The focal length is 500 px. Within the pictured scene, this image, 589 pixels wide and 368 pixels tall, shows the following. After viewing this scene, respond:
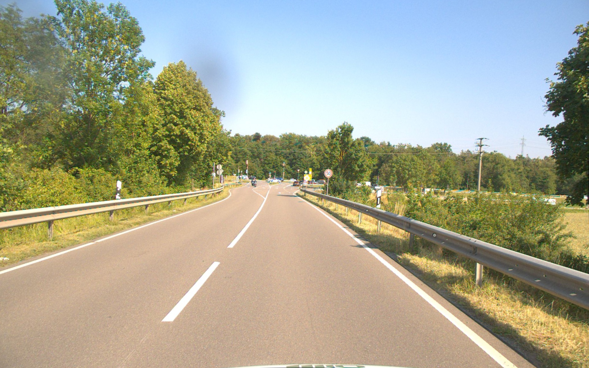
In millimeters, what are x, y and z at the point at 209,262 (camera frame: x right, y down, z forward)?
(-1669, 1454, 9236)

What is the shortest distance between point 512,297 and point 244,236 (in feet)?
26.1

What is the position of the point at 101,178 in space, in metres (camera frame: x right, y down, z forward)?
(-8.87, -0.11, 22.23)

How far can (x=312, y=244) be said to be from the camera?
12.0m

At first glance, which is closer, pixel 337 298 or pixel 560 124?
pixel 337 298

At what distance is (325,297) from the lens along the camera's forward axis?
258 inches

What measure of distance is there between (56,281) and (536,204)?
665 inches

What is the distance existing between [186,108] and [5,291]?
30.3 m

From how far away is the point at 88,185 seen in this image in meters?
22.0

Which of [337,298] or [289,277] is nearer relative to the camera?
[337,298]

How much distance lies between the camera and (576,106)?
30.5 feet

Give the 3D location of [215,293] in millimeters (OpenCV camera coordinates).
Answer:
(-1135, 1448, 6678)

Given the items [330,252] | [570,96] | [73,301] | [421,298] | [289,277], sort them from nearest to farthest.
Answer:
[73,301]
[421,298]
[289,277]
[570,96]
[330,252]

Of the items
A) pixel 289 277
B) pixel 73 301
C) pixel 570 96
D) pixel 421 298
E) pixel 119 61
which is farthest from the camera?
pixel 119 61

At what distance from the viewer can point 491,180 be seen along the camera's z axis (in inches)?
820

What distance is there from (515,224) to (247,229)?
1097 centimetres

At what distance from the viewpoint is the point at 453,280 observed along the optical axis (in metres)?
7.71

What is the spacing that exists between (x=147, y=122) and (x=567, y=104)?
82.6 ft

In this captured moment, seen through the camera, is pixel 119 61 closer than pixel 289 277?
No

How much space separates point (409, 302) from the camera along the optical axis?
20.7 feet

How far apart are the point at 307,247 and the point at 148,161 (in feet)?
72.0

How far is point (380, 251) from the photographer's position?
11.0 metres

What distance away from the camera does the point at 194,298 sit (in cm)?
646
